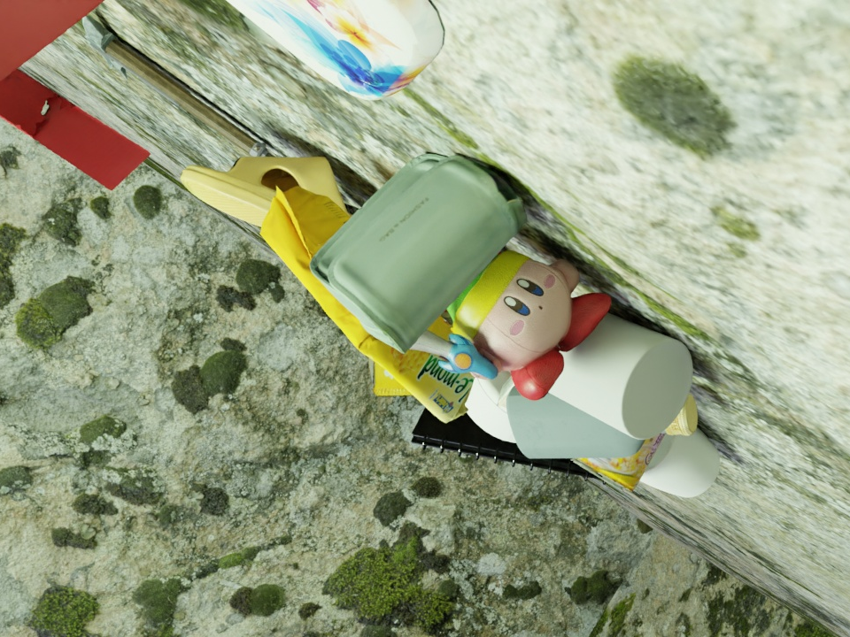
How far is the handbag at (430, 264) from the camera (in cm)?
53.5
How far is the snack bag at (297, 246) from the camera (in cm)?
71.4
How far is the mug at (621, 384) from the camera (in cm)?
63.8
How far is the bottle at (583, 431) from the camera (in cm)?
70.7
